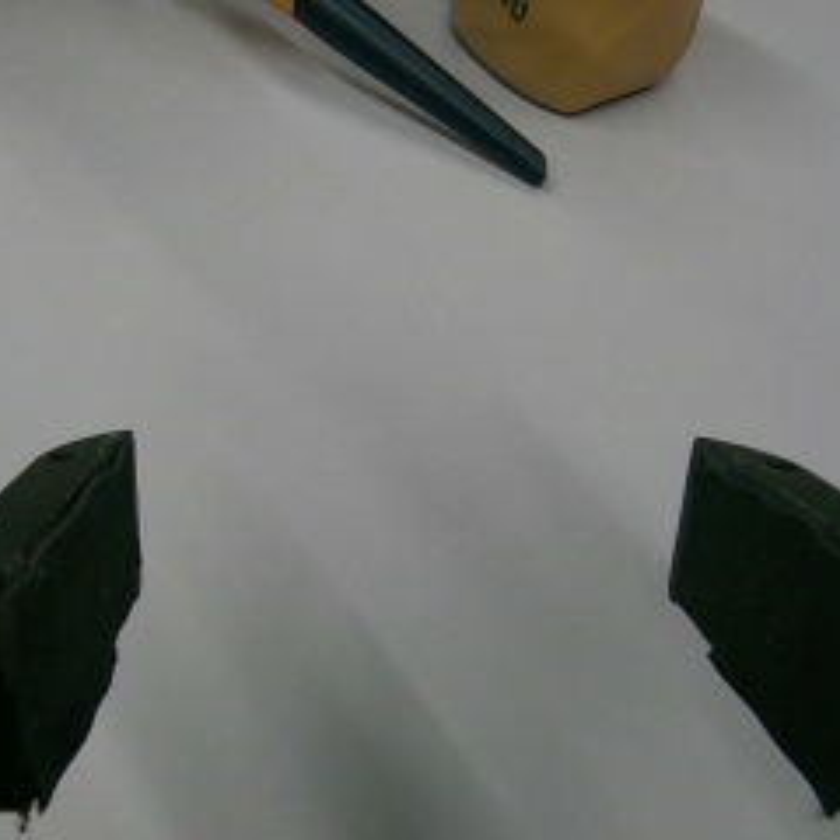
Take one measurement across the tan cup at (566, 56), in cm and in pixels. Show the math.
Real span ≈ 6.6 cm
Opposite edges: (477, 56), (680, 56)
Span in pixels = 680 − 477 = 203 px
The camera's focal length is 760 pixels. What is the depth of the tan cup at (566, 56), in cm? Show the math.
Depth = focal length × real span / span in pixels = 760 × 6.6 / 203 = 24.7 cm
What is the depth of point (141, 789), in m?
0.14
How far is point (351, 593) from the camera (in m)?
0.16
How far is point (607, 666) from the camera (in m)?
0.15
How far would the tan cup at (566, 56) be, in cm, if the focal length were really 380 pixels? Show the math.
Depth = focal length × real span / span in pixels = 380 × 6.6 / 203 = 12.4 cm
